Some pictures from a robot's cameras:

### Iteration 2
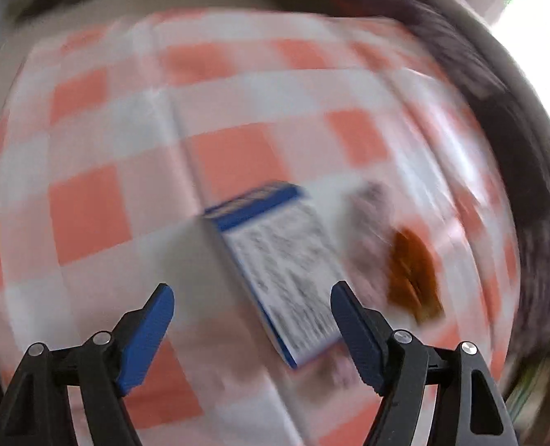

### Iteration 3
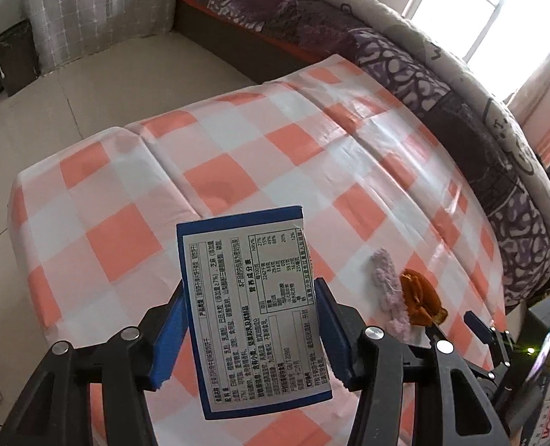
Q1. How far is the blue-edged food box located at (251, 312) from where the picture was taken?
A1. 3.9 inches

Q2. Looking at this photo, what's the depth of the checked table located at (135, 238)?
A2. 7.7 inches

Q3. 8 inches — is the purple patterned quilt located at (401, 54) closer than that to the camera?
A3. no

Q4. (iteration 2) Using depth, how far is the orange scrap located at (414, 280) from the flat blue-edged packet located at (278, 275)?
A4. 4.3 inches

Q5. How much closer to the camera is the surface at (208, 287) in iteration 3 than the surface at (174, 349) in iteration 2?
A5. 0.9 inches

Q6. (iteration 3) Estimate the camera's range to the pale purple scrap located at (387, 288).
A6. 9.4 inches

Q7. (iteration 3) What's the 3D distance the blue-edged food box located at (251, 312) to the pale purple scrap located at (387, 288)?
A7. 7.6 inches

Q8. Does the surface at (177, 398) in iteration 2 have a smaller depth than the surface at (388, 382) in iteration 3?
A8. no

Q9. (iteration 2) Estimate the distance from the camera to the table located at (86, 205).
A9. 5.0 inches

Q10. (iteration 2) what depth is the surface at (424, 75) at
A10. 12.2 inches

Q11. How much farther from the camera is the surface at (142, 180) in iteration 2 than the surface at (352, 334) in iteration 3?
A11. 2.5 inches

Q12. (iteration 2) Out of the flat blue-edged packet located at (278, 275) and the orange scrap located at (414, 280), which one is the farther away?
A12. the orange scrap

